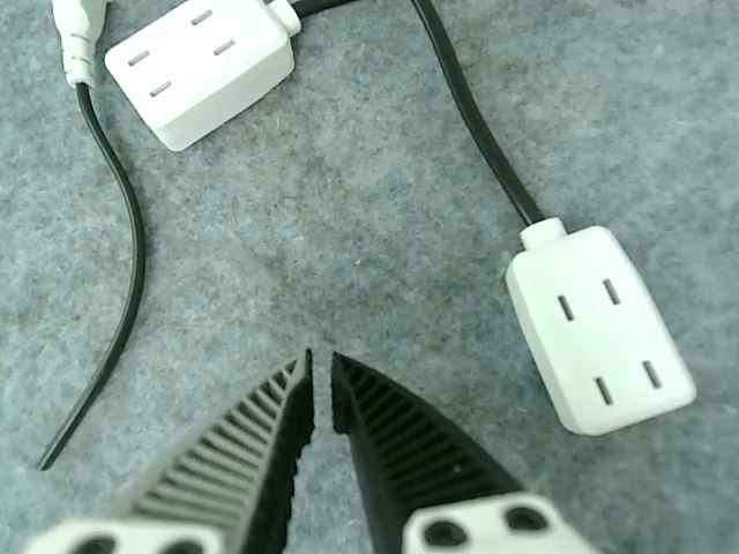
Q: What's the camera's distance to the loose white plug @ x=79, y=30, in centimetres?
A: about 17.5 centimetres
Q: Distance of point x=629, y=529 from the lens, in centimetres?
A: about 14.8 centimetres
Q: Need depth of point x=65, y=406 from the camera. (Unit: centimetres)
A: about 16.4 centimetres
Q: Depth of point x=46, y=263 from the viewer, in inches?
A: about 6.9 inches
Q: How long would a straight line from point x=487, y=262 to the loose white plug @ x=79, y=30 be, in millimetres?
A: about 155 millimetres
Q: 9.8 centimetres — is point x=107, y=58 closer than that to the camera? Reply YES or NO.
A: NO
